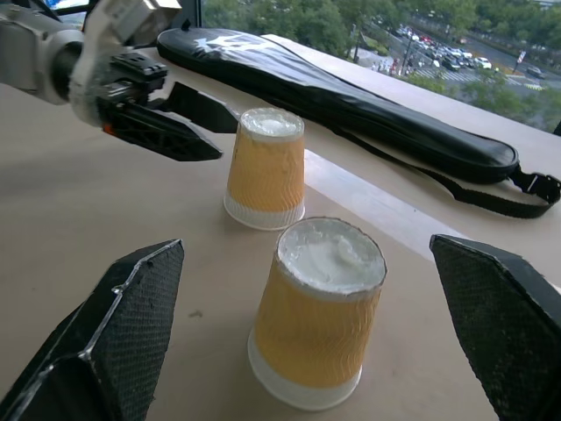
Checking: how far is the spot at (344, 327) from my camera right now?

Roughly 15.3 centimetres.

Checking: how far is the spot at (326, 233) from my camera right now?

Roughly 17.2 centimetres.

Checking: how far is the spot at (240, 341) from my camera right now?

Roughly 20.9 centimetres.

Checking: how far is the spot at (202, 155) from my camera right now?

Roughly 26.9 centimetres.

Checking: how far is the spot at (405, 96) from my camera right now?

Roughly 59.5 centimetres.

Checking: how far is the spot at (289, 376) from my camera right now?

Roughly 17.8 centimetres.

